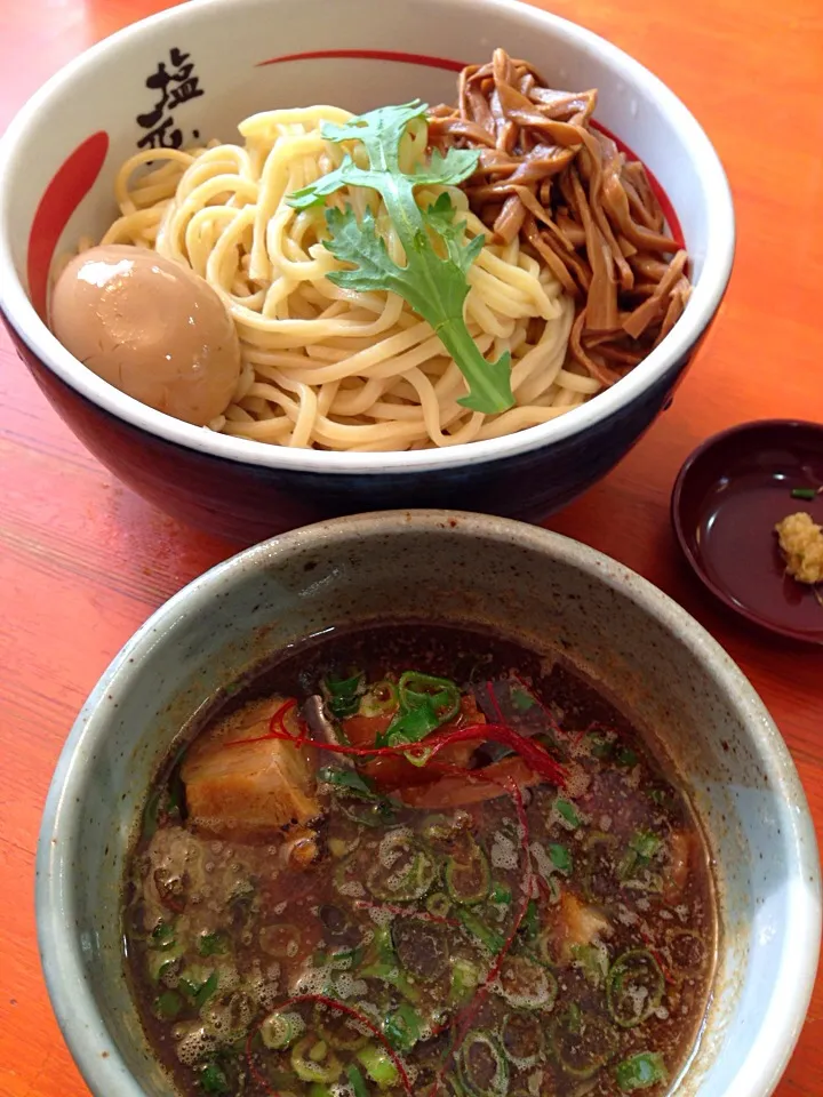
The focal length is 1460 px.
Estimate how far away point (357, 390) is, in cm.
34.0
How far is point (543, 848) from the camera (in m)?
0.288
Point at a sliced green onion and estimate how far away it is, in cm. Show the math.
Pixel: (633, 987)
Edges: (626, 1027), (641, 949)
Apparent span = sqrt((641 - 626)^2 + (1027 - 949)^2) = 79 px
Real span ≈ 1.5 cm
Distance = focal length * real span / apparent span = 1460 * 1.5 / 79 = 27.7 cm
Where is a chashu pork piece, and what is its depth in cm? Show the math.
Pixel: (250, 778)
Edges: (210, 729), (296, 835)
Apparent span = sqrt((296 - 210)^2 + (835 - 729)^2) = 136 px
Real span ≈ 2.7 cm
Distance = focal length * real span / apparent span = 1460 * 2.7 / 136 = 29.0 cm
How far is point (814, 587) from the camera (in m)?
0.344
